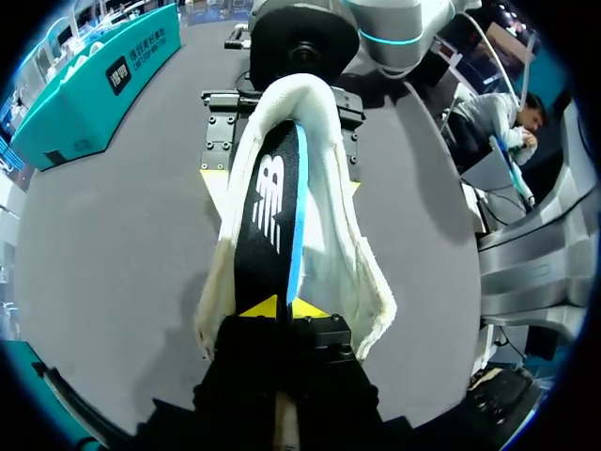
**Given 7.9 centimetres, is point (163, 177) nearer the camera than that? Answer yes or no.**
no

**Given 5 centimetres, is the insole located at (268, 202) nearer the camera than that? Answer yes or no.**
no

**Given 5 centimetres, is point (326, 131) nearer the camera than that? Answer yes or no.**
no

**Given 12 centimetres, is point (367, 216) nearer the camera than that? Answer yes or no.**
no

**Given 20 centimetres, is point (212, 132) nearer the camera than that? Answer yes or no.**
yes

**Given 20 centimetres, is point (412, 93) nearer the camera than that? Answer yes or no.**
no

